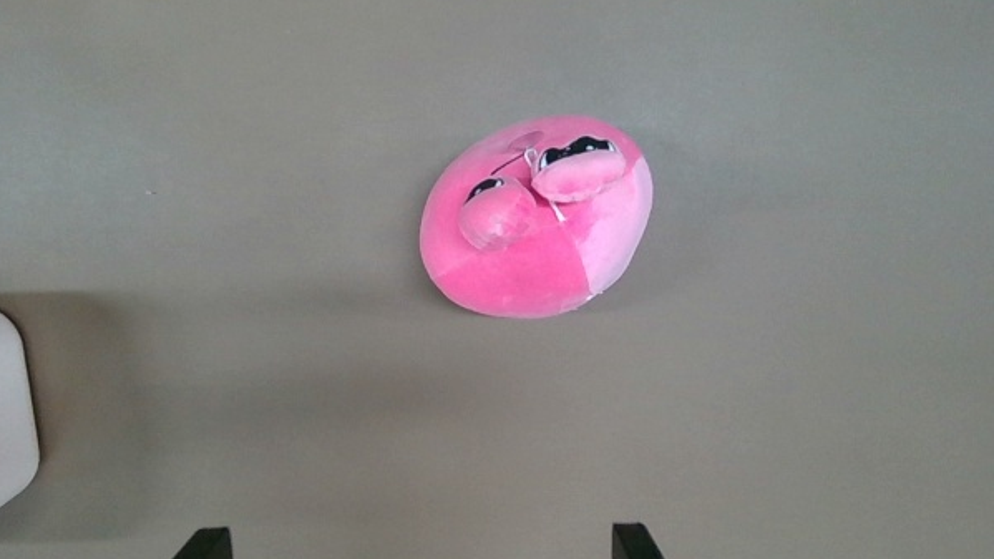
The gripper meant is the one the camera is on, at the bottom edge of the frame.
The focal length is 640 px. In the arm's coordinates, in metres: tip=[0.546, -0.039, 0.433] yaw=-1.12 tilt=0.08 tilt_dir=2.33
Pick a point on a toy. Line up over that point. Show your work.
Toy: pixel (538, 223)
Spot straight below the gripper: (487, 301)
Offset right in the picture ≈ 0.040 m
Offset up in the picture ≈ 0.074 m
Picture right, in the arm's axes = (cos(yaw), sin(yaw)) = (cos(-1.12), sin(-1.12)) = (0.436, -0.900)
Picture up, in the arm's axes = (-sin(yaw), cos(yaw)) = (0.900, 0.436)
Move = offset right × picture right + offset up × picture up = 0.040 × (0.436, -0.900) + 0.074 × (0.900, 0.436) = (0.084, -0.004) m
Target = tip + move = (0.546, -0.039) + (0.084, -0.004) = (0.630, -0.043) m
Length of the move = √(0.084² + (-0.004)²) = 0.084 m
Already lined up (within 0.02 m)? 0.084 ≥ 0.02, so no
